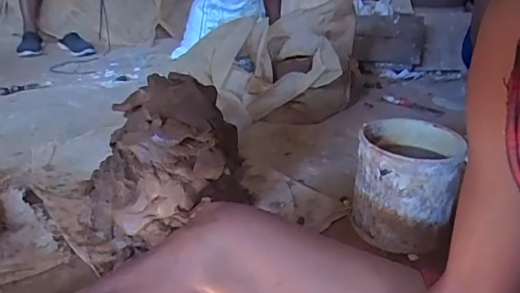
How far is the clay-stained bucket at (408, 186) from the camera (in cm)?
80.7
